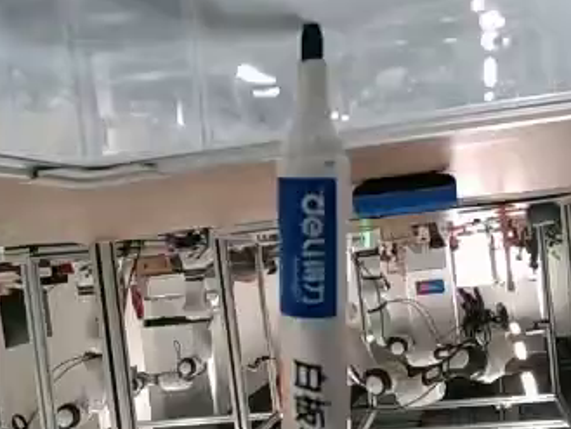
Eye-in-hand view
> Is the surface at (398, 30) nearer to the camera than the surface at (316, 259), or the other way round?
surface at (316, 259)
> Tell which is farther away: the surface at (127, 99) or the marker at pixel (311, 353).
surface at (127, 99)
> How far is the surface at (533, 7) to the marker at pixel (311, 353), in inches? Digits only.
3.6
